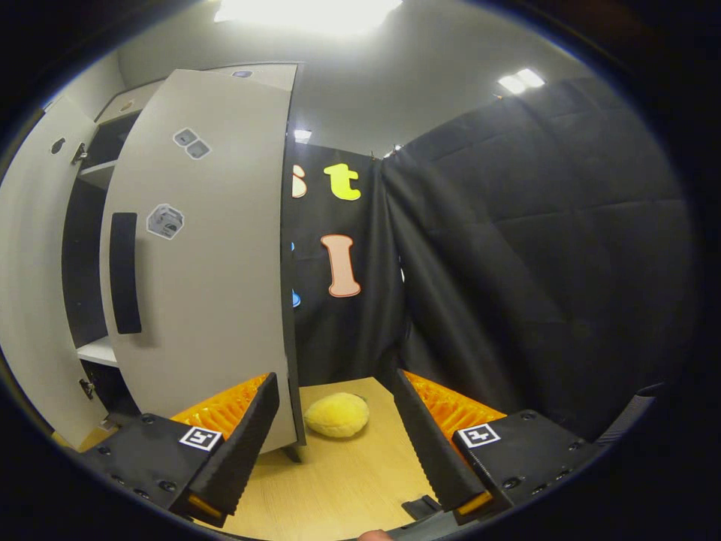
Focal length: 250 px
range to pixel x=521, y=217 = 60.6 centimetres
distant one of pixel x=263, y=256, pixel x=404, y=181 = pixel x=404, y=181
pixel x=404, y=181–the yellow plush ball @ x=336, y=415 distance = 113.1 centimetres
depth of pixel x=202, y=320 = 25.9 centimetres
